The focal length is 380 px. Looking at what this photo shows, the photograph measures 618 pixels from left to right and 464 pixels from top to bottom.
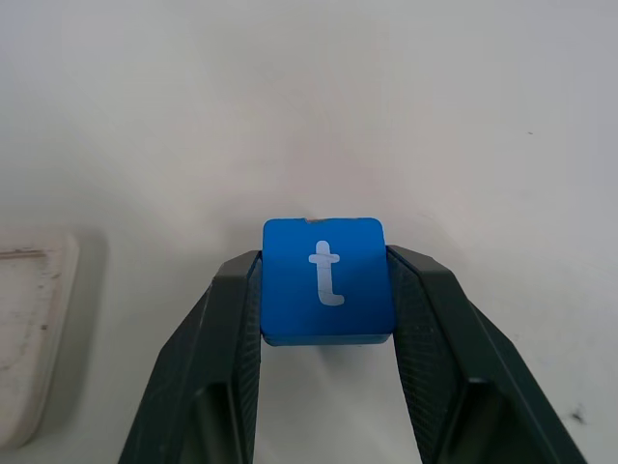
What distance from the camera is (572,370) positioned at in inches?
4.10

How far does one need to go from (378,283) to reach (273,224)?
0.03 metres

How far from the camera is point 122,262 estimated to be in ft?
0.38

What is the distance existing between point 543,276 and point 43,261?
15.1cm

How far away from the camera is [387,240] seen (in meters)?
0.12

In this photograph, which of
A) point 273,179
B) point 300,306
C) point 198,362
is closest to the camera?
point 198,362

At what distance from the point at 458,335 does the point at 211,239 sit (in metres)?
0.08

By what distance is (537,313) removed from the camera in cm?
11.1

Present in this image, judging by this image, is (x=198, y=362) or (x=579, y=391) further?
(x=579, y=391)

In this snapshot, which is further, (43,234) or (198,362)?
(43,234)

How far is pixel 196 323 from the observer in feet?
0.23

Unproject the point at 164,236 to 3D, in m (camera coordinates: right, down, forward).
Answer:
(-0.045, 0.002, 0.122)

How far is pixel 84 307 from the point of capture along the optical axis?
0.11 m

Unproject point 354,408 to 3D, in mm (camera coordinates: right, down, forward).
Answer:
(13, 46, 98)

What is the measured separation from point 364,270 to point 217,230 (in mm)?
53

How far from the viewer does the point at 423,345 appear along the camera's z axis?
0.231ft

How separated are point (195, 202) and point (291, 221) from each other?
4.3 cm

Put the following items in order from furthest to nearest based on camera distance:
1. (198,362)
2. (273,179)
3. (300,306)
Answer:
(273,179), (300,306), (198,362)

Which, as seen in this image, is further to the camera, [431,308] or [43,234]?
[43,234]

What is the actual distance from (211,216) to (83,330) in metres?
0.05

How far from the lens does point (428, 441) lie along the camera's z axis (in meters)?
0.07

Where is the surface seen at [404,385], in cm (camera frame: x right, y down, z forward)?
(2.1, 3.3, 8.1)

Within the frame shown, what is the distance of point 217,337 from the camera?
0.06 metres
